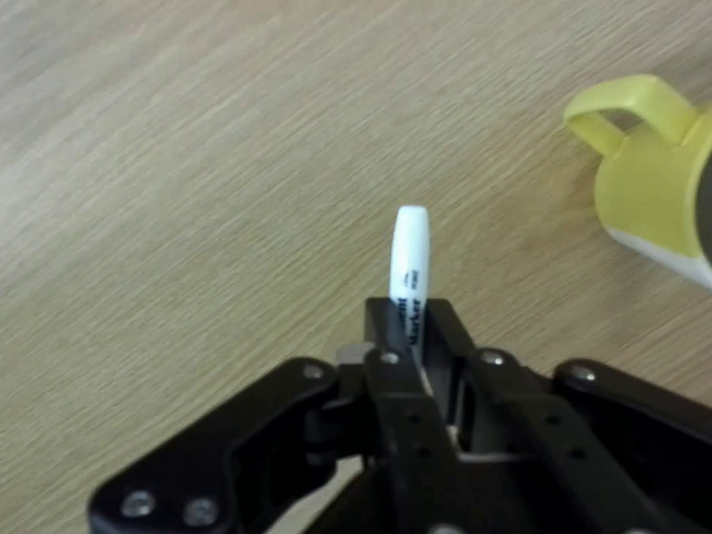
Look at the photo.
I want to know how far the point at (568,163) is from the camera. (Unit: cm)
33.8 centimeters.
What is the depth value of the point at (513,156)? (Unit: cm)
Its depth is about 33.2 centimeters.
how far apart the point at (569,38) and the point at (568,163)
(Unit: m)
About 0.071 meters, straight-line.
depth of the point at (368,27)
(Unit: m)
Roughly 0.304 meters.
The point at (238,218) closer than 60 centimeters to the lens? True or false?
True
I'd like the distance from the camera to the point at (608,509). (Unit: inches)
It's about 3.0 inches away.
